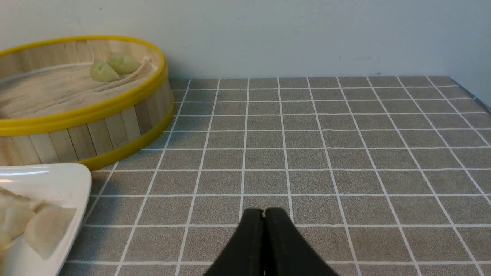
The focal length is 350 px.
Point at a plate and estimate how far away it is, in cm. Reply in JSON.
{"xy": [56, 183], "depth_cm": 33.4}
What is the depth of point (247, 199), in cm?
33.4
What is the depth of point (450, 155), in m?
0.389
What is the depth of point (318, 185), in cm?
34.9
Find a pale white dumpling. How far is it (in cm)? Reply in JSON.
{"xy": [16, 217], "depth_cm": 29.1}
